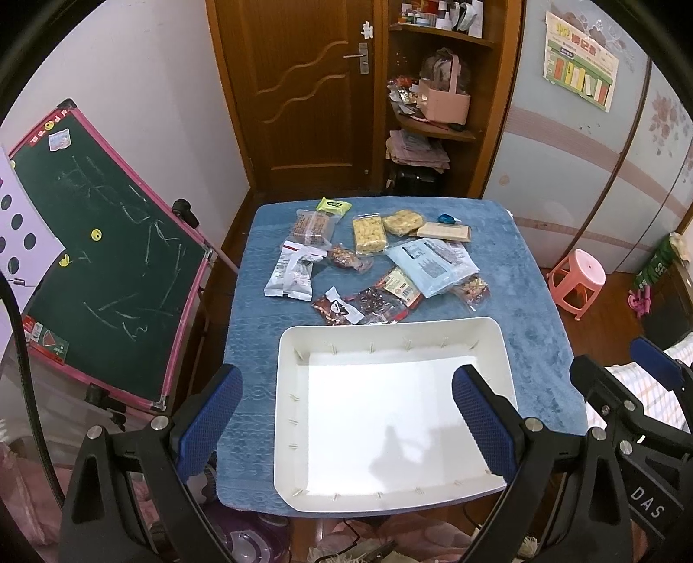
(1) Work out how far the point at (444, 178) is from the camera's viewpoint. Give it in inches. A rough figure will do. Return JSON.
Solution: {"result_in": 47}
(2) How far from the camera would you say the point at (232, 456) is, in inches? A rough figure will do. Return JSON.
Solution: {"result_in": 13}
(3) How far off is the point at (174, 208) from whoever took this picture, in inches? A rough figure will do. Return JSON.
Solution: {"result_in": 25}
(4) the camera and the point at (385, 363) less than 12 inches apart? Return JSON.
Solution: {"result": false}
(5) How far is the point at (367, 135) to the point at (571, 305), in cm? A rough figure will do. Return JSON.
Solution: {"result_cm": 161}
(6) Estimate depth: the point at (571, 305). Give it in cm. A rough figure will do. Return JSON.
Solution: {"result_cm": 115}
